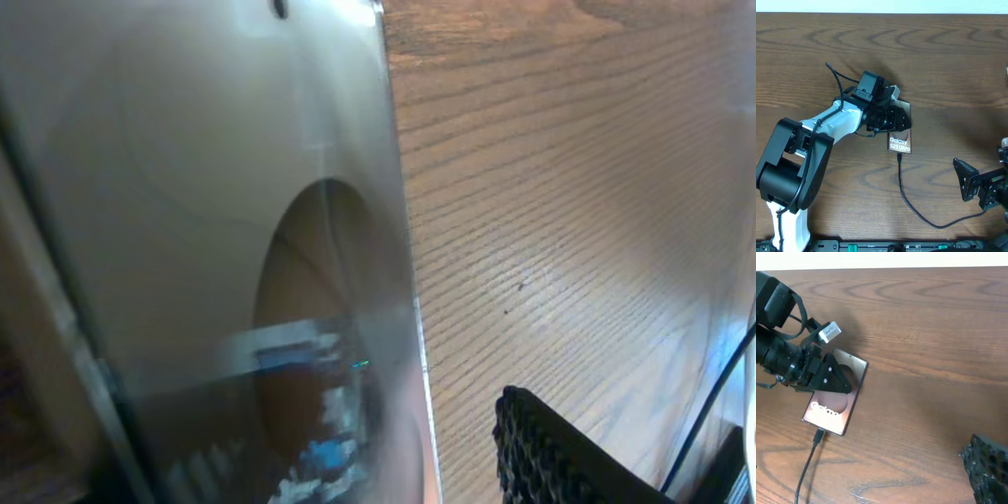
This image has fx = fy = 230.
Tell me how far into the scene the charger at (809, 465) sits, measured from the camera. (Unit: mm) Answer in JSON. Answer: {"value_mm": 374}
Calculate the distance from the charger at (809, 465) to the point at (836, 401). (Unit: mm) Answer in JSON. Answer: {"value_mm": 121}
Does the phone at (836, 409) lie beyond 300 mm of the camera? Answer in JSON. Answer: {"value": true}
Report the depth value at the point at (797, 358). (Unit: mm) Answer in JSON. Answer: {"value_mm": 334}
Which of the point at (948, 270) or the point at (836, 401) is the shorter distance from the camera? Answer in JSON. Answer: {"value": "point at (836, 401)"}
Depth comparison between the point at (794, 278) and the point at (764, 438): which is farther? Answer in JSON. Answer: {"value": "point at (794, 278)"}
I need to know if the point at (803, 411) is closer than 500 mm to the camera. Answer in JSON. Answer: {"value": true}
